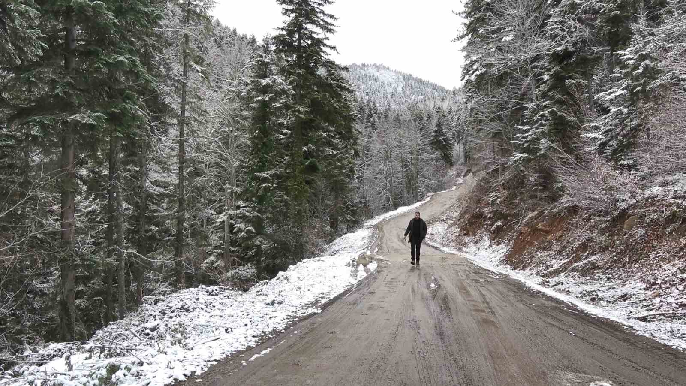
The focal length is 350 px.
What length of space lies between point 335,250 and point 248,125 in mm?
8562

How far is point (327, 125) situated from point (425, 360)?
17.8 meters

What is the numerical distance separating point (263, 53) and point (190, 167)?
7520 mm

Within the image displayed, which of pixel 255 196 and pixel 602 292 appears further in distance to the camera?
pixel 255 196

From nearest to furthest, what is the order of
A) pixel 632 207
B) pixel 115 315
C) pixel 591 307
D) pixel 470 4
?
pixel 591 307
pixel 632 207
pixel 115 315
pixel 470 4

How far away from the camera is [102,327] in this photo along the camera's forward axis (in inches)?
551

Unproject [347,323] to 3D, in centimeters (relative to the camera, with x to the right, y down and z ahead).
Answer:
(7, 227, 604)

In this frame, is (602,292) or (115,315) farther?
(115,315)

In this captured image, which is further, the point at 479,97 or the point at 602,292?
the point at 479,97

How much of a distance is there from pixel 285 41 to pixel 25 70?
12.3 metres

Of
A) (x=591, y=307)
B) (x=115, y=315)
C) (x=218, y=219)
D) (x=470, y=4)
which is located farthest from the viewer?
(x=470, y=4)

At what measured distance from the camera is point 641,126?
9.82 meters

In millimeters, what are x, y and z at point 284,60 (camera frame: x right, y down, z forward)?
(-3211, -7311, 19188)

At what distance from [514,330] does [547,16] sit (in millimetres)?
17954

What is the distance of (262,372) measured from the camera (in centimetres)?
417

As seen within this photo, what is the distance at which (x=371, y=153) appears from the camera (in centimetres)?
5581

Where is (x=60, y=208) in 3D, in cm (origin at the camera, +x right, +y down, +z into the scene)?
(-790, 44, 971)

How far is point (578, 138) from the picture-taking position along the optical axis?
506 inches

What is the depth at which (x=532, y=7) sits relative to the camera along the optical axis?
16.9m

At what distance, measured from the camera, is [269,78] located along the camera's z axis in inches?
707

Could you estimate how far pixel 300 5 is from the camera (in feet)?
60.4

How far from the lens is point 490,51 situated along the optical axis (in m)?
17.6

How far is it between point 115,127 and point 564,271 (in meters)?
13.6
